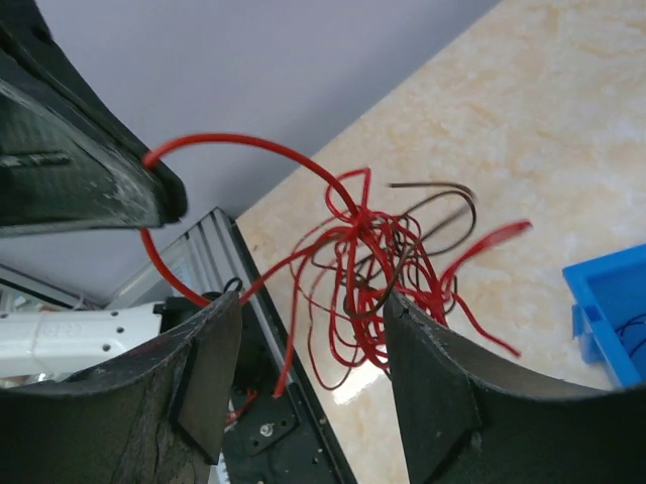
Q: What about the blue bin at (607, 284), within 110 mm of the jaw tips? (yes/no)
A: No
